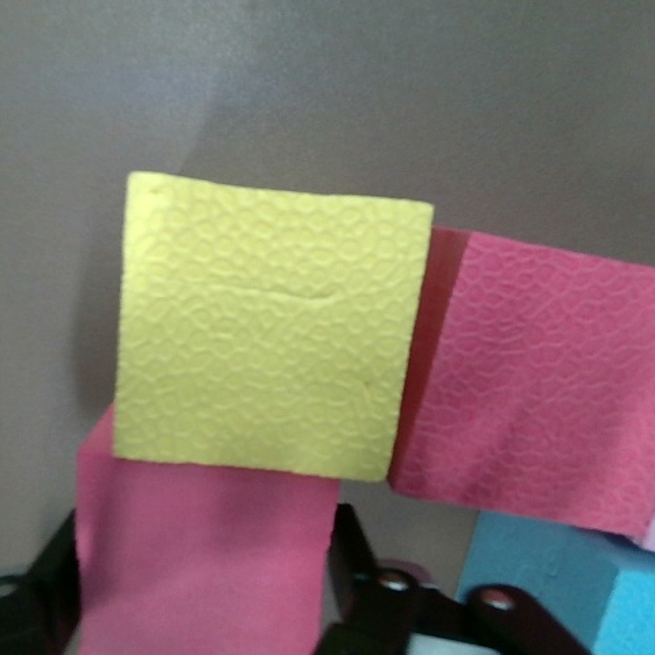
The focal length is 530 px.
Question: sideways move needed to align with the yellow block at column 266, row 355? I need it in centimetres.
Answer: 1.4 centimetres to the right

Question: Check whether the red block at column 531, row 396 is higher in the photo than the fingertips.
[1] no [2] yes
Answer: 2

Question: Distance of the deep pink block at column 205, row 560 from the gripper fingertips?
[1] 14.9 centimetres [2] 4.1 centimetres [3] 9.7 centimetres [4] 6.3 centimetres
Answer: 2

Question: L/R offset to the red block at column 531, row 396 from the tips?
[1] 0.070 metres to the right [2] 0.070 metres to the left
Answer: 1

